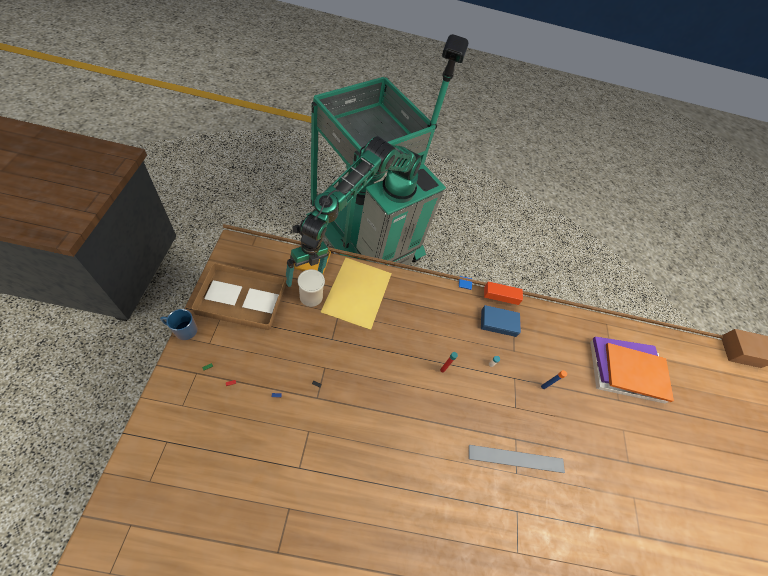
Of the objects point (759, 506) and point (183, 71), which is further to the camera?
point (183, 71)

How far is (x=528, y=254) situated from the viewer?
3.085 metres

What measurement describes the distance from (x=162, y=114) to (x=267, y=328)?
266.1 centimetres

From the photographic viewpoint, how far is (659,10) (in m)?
4.913

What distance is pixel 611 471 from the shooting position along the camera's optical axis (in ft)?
4.950

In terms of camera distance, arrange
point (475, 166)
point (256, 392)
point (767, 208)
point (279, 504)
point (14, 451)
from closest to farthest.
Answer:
point (279, 504), point (256, 392), point (14, 451), point (475, 166), point (767, 208)

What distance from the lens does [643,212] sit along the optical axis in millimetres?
3546

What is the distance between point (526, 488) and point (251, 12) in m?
4.968

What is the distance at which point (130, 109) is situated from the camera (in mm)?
3247

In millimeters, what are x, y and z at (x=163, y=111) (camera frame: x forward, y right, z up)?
(3292, -1790, 1433)

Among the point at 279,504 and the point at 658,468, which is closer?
the point at 279,504

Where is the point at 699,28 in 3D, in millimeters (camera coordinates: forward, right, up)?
(5000, 3889, 3199)

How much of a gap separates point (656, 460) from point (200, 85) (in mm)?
4094

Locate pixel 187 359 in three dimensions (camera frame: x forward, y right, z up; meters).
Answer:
(1.486, -0.720, -0.262)

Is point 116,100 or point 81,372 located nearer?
point 81,372

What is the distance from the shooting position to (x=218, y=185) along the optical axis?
9.761ft

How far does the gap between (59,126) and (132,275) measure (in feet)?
5.790

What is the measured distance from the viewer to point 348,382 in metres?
1.533

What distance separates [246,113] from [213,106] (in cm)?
27.7

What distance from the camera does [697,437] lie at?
1633 millimetres

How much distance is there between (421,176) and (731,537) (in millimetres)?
1980

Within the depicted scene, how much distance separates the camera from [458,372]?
1.623 meters

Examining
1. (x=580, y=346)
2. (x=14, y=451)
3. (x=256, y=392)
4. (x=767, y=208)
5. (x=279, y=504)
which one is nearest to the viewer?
(x=279, y=504)
